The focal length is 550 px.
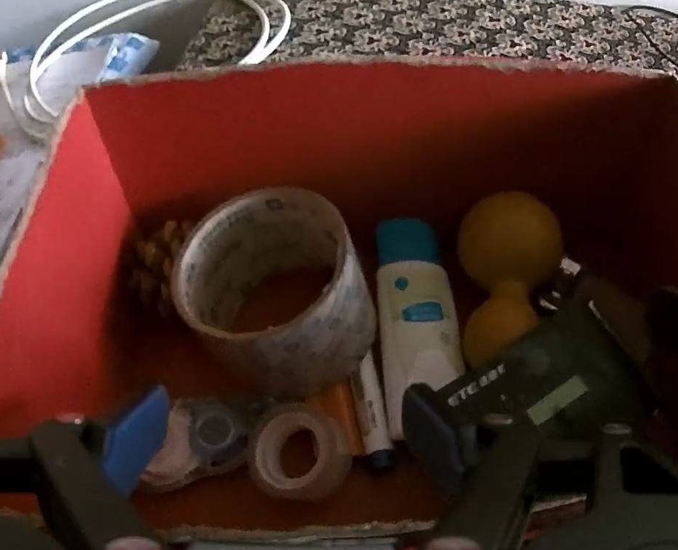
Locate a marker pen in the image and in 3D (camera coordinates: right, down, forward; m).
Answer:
[371,407], at (0.015, 0.061, 0.245)

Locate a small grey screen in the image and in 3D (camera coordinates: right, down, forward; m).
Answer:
(559, 401), at (0.090, 0.051, 0.206)

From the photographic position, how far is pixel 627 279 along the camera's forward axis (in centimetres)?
28.6

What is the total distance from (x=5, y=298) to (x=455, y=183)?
0.215m

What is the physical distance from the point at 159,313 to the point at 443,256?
0.155m

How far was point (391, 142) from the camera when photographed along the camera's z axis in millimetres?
252

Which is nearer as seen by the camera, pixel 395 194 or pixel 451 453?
pixel 451 453

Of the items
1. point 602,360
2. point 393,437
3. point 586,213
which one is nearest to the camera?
point 602,360

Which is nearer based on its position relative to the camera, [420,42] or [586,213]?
[586,213]

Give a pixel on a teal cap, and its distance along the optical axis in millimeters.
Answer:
(407,241), 287 millimeters

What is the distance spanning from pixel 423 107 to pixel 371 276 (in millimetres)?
95

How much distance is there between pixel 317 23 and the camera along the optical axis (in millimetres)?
474

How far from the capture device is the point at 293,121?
238 millimetres

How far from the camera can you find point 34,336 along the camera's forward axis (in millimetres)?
168

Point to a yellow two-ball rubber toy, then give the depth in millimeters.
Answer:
[507,250], 260 millimeters

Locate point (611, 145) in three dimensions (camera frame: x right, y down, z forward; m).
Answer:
(0.144, -0.066, 0.256)

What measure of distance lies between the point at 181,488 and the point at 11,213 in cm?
24.4

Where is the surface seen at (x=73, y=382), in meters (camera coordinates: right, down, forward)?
(-0.105, 0.044, 0.197)

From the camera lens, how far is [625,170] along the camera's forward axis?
10.53 inches

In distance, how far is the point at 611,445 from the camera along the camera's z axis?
0.084m

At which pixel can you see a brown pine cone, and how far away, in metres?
[155, 257], 0.251 metres

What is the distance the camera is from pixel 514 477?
0.263ft
